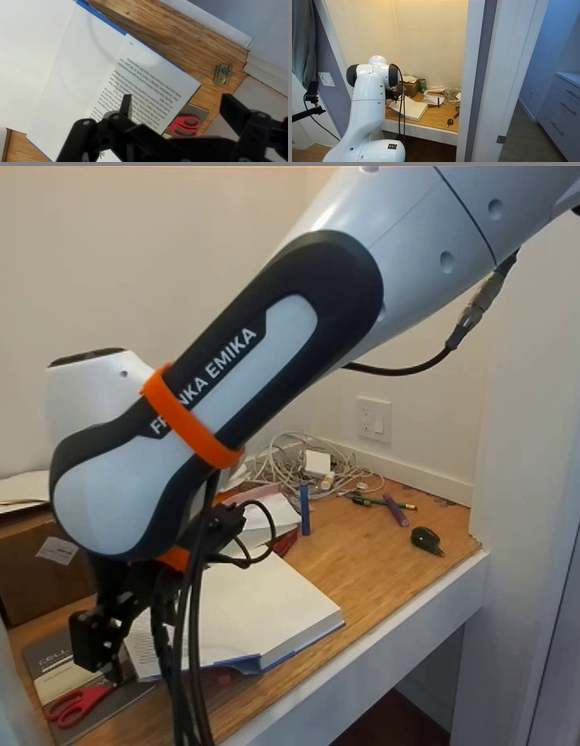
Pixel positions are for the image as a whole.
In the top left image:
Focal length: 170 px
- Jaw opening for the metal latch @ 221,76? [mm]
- 29 millimeters
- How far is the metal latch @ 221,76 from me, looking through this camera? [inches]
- 10.6 inches
